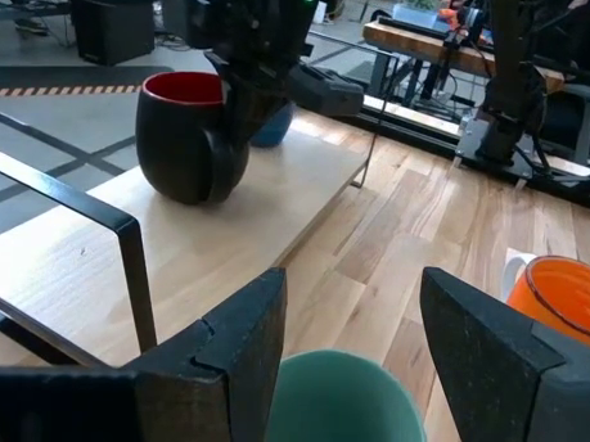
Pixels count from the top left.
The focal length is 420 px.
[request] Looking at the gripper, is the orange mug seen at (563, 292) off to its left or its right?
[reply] Right
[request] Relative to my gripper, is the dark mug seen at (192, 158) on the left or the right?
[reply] Left
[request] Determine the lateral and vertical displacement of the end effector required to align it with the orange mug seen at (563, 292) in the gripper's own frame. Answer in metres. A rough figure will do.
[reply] Right by 0.19 m, down by 0.12 m
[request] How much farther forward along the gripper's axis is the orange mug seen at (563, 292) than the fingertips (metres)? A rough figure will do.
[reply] Approx. 0.20 m
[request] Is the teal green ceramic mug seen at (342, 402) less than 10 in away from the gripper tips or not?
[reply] Yes
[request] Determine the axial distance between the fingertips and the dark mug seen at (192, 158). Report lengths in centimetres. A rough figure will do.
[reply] Approx. 25 cm
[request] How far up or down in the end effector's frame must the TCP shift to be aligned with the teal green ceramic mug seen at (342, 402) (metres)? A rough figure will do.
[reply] Down by 0.13 m
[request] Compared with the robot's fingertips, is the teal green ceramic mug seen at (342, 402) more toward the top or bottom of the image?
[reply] Bottom
